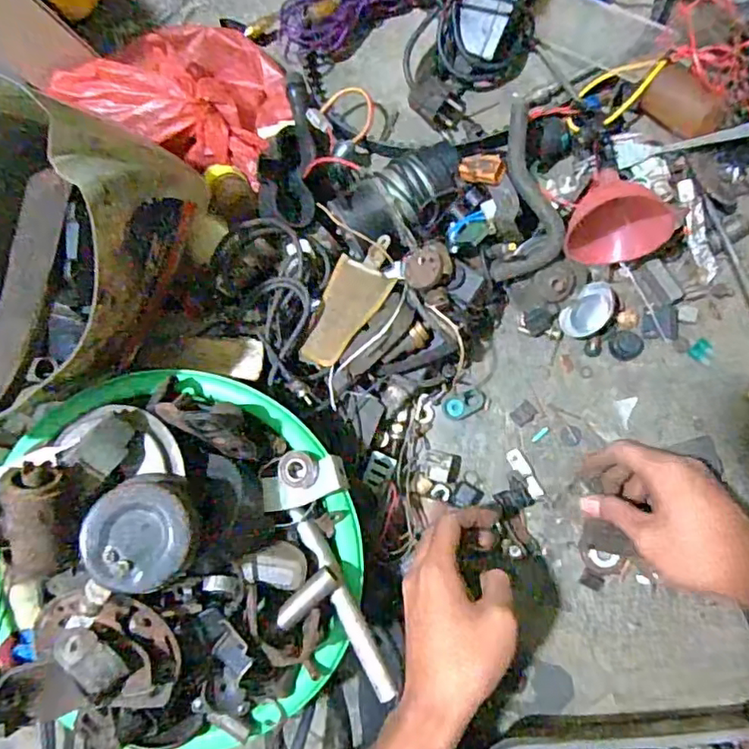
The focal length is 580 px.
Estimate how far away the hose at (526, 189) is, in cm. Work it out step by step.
Endpoints: (521, 99), (497, 283)
Physical span: about 15.4 cm
Apparent span = sqrt((521 - 497)^2 + (283 - 99)^2) = 186 px
Depth = focal length * physical span / apparent span = 580 * 15.4 / 186 = 48.0 cm
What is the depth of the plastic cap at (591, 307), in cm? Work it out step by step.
Endpoints: (611, 286), (565, 335)
Physical span: about 5.9 cm
Apparent span = sqrt((611 - 565)^2 + (335 - 286)^2) = 67 px
Depth = focal length * physical span / apparent span = 580 * 5.9 / 67 = 51.1 cm
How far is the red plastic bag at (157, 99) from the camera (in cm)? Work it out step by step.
Endpoints: (48, 80), (258, 183)
Physical span: about 21.0 cm
Apparent span = sqrt((258 - 48)^2 + (183 - 80)^2) = 234 px
Depth = focal length * physical span / apparent span = 580 * 21.0 / 234 = 52.1 cm
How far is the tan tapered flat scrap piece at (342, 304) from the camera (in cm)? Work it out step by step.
Endpoints: (368, 257), (314, 365)
Physical span: about 9.9 cm
Apparent span = sqrt((368 - 314)^2 + (365 - 257)^2) = 121 px
Depth = focal length * physical span / apparent span = 580 * 9.9 / 121 = 47.5 cm
